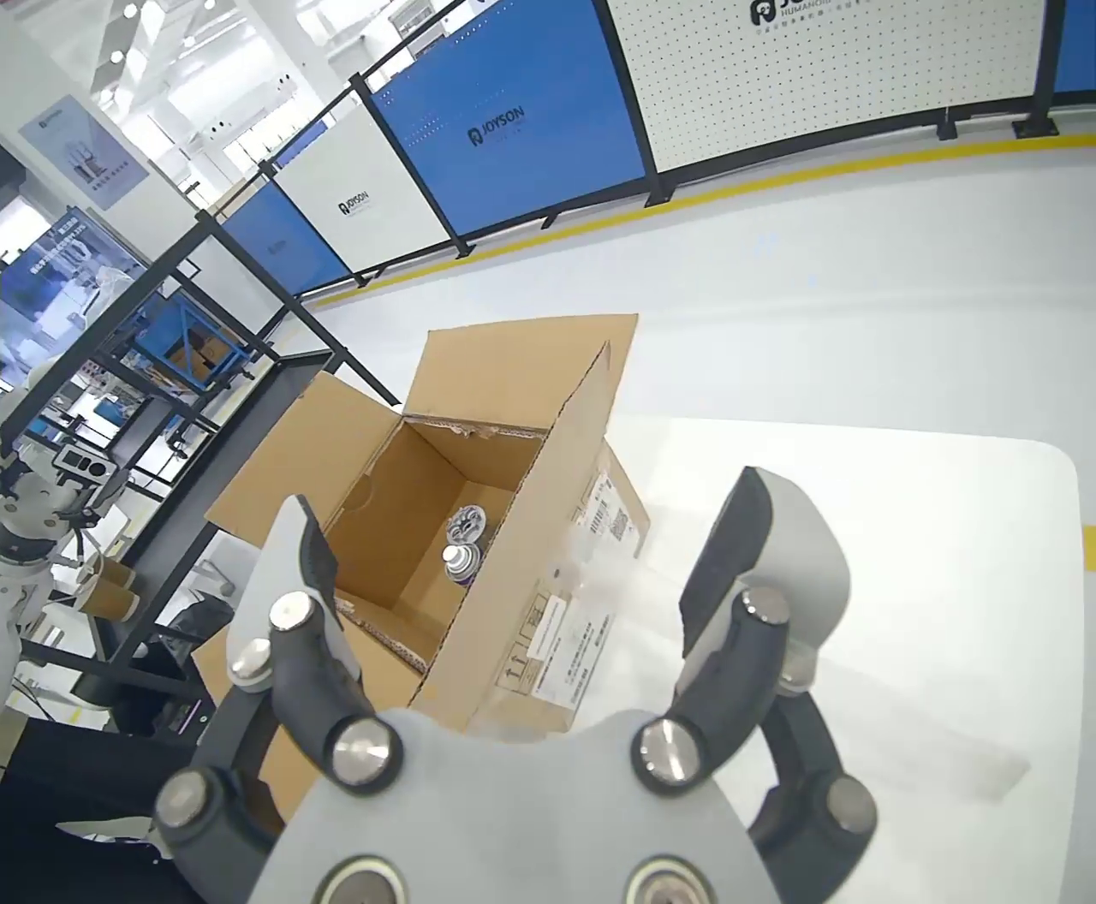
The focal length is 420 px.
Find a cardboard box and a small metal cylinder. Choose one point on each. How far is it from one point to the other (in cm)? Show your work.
Cardboard box: pixel (503, 419), depth ≈ 42.1 cm
Small metal cylinder: pixel (462, 560), depth ≈ 42.3 cm
Offset across the image ≈ 14.8 cm
Depth offset = 42.3 - 42.1 = 0.2 cm
Straight-line distance = √(offset across the image² + depth offset²) = √(14.8² + 0.2²) = 14.8 cm
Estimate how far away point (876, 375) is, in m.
1.066
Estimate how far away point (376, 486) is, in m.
0.519
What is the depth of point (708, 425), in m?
0.493
